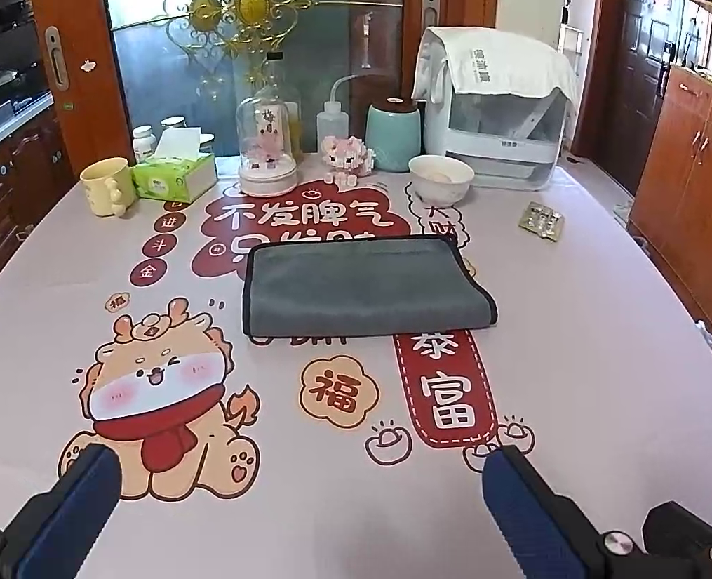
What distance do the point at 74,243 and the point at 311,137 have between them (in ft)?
1.669

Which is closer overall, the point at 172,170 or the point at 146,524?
the point at 146,524

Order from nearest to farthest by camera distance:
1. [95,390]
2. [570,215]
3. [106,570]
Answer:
[106,570]
[95,390]
[570,215]

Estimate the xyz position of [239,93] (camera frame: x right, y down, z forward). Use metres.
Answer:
(-0.237, -0.428, 0.840)

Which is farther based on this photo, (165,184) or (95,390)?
(165,184)

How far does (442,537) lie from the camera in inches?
12.58

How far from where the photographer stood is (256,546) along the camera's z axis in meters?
0.304

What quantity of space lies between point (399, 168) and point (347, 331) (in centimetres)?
45.3

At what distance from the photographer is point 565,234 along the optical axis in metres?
0.705

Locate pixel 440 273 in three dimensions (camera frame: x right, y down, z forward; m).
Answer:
(0.112, -0.022, 0.567)

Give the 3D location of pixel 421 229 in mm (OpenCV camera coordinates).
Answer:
(105, -96, 678)

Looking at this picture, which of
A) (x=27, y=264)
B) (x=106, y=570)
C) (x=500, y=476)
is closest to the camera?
(x=500, y=476)

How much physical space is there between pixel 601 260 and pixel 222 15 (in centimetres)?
84.5

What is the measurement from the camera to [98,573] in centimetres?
25.8

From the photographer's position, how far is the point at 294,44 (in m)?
0.777

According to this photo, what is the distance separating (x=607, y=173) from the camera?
294.3cm

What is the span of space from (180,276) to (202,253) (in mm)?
58

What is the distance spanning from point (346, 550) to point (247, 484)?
107 mm

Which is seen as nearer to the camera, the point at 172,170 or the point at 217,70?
the point at 172,170

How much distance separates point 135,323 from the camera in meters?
0.488

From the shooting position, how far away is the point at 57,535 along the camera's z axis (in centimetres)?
6.1

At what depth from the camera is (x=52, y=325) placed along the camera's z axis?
18.70 inches

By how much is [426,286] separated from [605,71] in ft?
10.910
